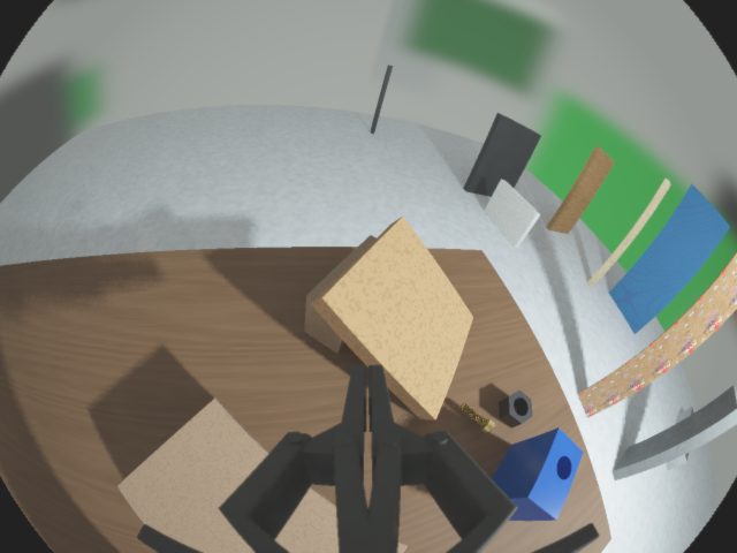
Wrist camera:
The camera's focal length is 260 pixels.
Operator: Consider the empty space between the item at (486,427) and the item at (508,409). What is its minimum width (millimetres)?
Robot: 18
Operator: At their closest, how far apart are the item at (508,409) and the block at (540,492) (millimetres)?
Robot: 21
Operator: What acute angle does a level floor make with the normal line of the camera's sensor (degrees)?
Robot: 45
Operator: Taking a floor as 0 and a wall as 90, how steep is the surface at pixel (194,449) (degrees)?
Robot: 0
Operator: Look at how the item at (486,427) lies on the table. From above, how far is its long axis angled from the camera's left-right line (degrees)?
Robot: 41
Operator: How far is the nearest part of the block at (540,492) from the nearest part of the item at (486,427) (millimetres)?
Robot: 41
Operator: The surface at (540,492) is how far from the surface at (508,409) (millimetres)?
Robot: 117
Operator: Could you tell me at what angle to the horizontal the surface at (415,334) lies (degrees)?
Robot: 30
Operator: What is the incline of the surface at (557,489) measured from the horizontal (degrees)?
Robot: 0
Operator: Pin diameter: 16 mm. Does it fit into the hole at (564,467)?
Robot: Yep
